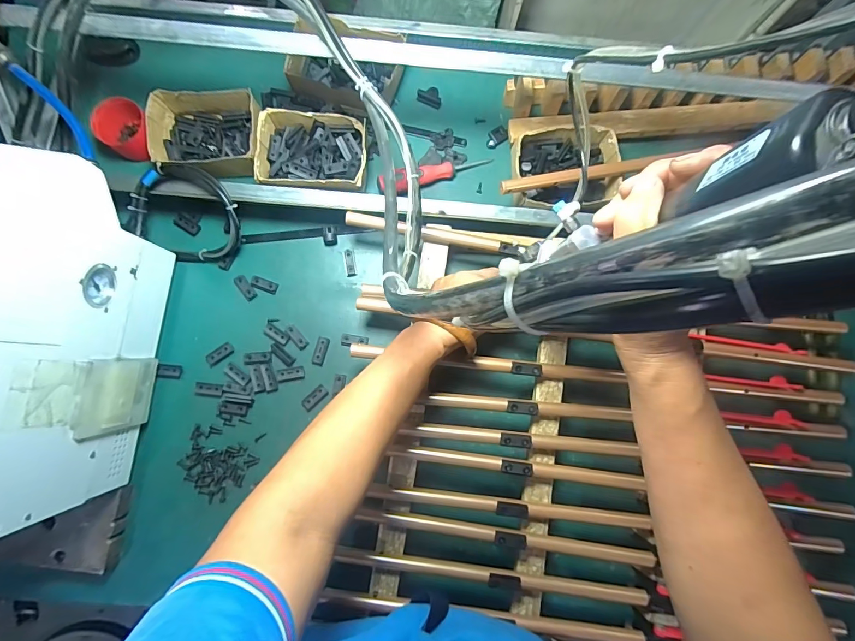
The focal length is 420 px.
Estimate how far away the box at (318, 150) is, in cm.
55.7
